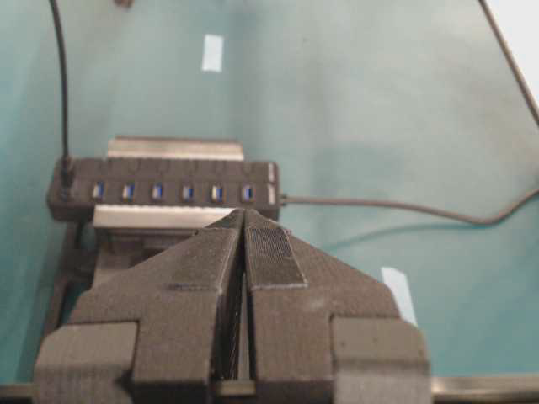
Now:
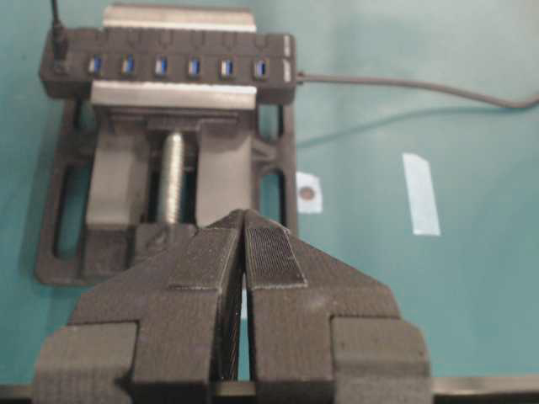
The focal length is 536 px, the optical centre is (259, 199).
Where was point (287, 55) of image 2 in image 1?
[271, 180]
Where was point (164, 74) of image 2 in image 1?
[160, 198]
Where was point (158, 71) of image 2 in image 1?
[155, 196]
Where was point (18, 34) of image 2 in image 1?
[27, 165]
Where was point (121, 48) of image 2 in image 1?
[122, 176]
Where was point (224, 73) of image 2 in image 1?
[215, 197]
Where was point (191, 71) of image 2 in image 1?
[185, 196]
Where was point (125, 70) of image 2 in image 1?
[125, 195]
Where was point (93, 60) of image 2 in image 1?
[96, 186]
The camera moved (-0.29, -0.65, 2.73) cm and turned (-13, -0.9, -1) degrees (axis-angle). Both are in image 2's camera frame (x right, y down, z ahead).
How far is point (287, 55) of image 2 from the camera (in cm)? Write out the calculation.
Same point in image 1: (271, 180)
Lens distortion: small
With the camera's turn undone = (271, 180) rotated by (13, 0.9, 1) degrees = (281, 55)
Parallax in x = 281 - 287 = -6 px, too small to triangulate
Depth by eye ≈ 32.7 cm
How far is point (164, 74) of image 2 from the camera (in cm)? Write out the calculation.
Same point in image 1: (160, 198)
Lens distortion: small
With the camera's turn undone = (160, 198) rotated by (13, 0.9, 1) degrees = (167, 73)
Parallax in x = 167 - 164 = 3 px, too small to triangulate
Depth by eye ≈ 31.5 cm
